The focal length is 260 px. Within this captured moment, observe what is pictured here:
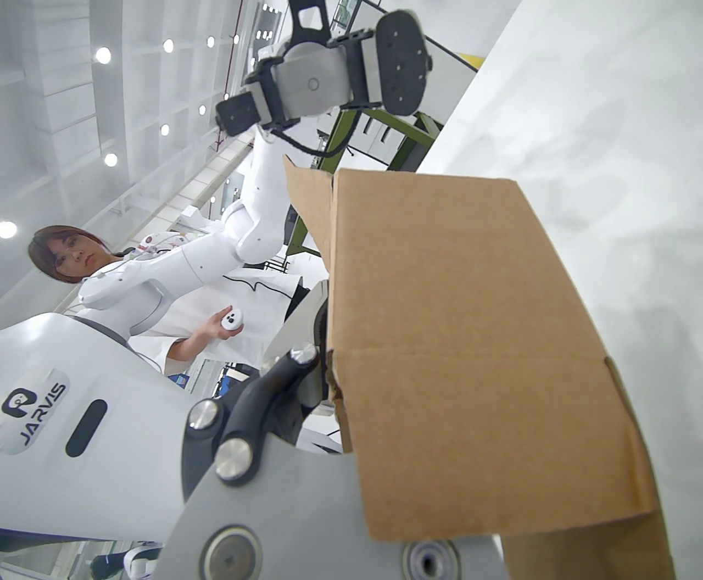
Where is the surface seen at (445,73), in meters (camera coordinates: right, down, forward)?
(0.436, -0.878, 1.107)

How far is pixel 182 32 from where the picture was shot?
4419mm

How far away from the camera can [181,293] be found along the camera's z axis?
0.533 meters

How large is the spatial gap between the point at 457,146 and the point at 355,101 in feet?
1.007

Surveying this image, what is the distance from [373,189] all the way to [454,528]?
0.099m

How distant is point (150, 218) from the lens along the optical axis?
17.353 ft

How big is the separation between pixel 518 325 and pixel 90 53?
6111 millimetres

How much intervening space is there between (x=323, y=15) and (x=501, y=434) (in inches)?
12.74

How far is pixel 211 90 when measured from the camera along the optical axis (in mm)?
5775

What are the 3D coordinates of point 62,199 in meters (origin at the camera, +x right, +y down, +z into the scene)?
(-4.483, -1.166, 3.775)

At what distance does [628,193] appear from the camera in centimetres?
18.4

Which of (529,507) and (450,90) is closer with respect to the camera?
(529,507)

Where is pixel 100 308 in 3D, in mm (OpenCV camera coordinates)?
(-434, 63, 435)

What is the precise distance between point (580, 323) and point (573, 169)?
250mm

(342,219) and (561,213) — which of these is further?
(561,213)

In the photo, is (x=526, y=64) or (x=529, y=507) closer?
(x=529, y=507)

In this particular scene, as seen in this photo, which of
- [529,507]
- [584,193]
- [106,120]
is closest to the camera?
[529,507]

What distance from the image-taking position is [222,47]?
5467mm

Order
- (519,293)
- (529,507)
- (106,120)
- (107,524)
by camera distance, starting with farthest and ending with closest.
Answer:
(106,120) → (107,524) → (519,293) → (529,507)

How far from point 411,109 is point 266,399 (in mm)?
189

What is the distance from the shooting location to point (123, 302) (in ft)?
1.509

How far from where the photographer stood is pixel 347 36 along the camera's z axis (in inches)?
6.94

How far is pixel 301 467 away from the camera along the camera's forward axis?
5.5cm
